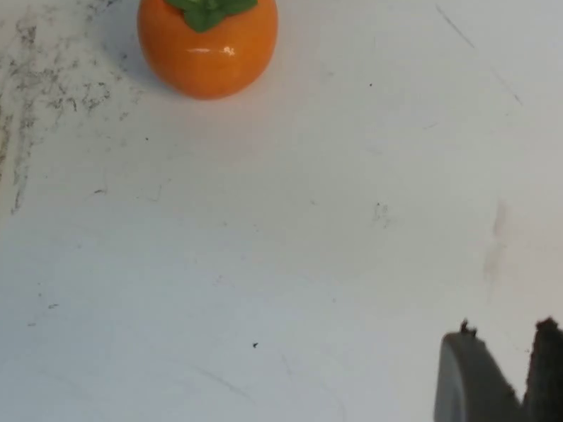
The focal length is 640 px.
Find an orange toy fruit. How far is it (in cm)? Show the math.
Position in the image: (207, 16)
Endpoints: (138, 28), (277, 28)
Size in pixels = 277 - 138 = 139 px
Actual size ≈ 8.0 cm
Depth = focal length × actual size / size in pixels = 640 × 8.0 / 139 = 36.8 cm
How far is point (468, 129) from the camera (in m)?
0.404
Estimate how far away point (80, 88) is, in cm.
41.0
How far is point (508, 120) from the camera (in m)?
0.407
